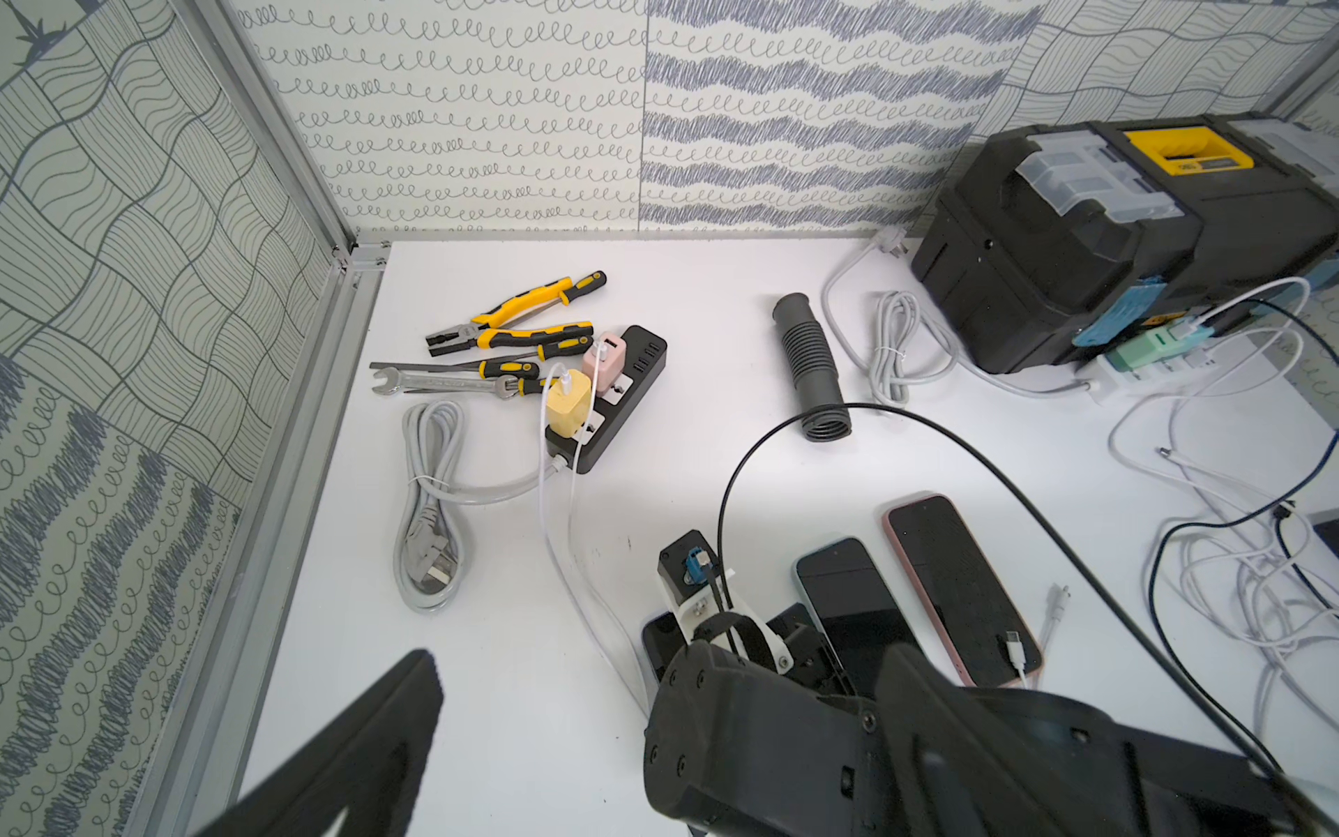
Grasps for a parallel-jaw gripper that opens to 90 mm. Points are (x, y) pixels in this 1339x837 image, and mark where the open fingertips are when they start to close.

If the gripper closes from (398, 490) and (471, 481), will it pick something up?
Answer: Yes

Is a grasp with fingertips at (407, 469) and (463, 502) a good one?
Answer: No

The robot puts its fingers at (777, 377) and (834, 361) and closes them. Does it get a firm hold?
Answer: Yes

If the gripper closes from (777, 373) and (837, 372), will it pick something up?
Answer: Yes

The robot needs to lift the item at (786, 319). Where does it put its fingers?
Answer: [[772, 374], [843, 376]]

